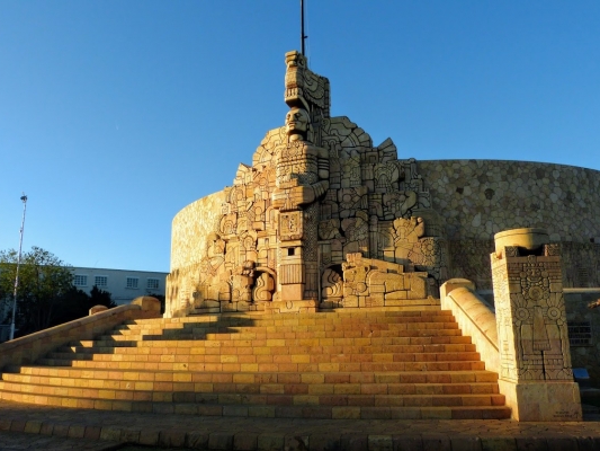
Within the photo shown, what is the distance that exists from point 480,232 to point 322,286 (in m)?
5.70

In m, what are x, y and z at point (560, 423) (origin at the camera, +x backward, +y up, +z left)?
(-6.27, -2.46, -3.24)

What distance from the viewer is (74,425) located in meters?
6.47

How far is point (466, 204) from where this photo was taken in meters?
16.5

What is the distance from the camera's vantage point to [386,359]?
891 centimetres

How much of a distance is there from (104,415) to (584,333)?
945 cm

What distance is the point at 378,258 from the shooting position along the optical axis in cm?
1419

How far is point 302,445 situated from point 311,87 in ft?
41.2

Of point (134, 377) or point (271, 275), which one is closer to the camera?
point (134, 377)

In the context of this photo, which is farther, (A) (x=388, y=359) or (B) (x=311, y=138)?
(B) (x=311, y=138)

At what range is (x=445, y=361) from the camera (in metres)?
8.57

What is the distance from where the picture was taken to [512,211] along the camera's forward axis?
1650 cm

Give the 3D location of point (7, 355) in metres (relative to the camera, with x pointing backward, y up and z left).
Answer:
(-10.88, -2.88, 6.48)

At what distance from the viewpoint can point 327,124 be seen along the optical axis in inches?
633

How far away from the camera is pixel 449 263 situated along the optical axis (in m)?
15.4

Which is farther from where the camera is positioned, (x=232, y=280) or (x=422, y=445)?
(x=232, y=280)

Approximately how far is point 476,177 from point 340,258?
5832mm

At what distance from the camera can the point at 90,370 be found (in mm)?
9571

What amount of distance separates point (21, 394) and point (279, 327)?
5.10 meters

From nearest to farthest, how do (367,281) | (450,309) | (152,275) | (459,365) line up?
1. (459,365)
2. (450,309)
3. (367,281)
4. (152,275)

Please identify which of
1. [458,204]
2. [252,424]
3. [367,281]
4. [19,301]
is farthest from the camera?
[19,301]

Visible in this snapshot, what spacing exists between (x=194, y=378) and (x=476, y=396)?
14.9 ft

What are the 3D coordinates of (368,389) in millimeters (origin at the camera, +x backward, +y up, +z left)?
(-7575, -2484, -1041)
